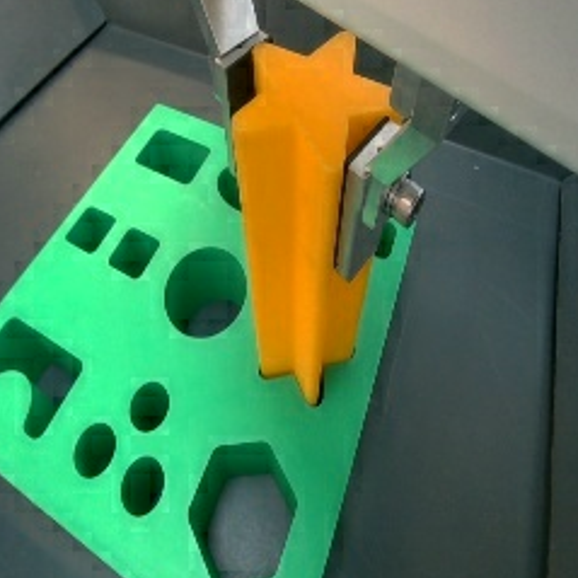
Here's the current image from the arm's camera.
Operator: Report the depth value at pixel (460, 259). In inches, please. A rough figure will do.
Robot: 12in
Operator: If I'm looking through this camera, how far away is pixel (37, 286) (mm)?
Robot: 236mm
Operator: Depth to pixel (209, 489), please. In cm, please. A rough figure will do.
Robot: 20cm
